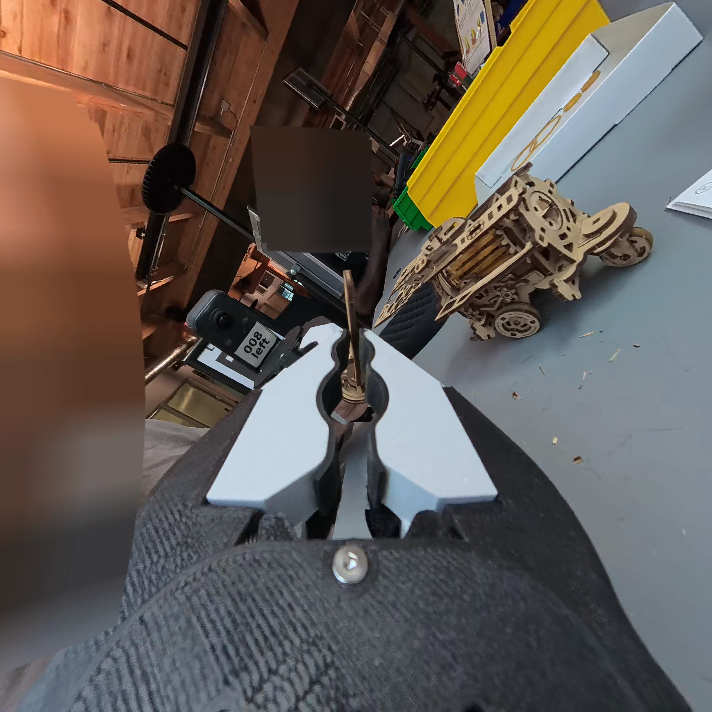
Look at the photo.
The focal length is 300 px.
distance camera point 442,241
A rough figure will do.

217 mm.

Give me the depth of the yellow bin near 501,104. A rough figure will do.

398 mm.

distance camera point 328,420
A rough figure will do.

85 mm.

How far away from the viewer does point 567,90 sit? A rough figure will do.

363 mm.

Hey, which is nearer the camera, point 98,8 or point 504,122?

Point 504,122.

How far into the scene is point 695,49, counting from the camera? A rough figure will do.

212 mm.

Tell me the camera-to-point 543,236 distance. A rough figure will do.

149 mm.

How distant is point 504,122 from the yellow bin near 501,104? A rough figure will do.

22 mm.

